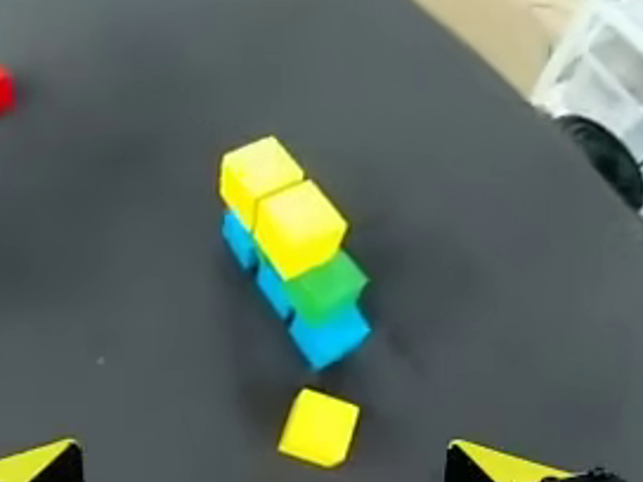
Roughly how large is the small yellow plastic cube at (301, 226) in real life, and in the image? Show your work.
Physical span ≈ 4.0 cm
Edges: (263, 253), (333, 205)
Span in pixels = √((333 - 263)² + (253 - 205)²) = 85 px
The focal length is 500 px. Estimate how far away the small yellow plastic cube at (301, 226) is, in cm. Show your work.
Depth = focal length · physical span / span in pixels = 500 · 4.0 / 85 = 23.5 cm
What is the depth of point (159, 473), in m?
0.247
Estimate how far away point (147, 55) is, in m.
0.401
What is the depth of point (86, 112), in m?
0.361
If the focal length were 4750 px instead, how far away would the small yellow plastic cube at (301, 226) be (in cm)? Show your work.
Depth = focal length · physical span / span in pixels = 4750 · 4.0 / 85 = 223.5 cm
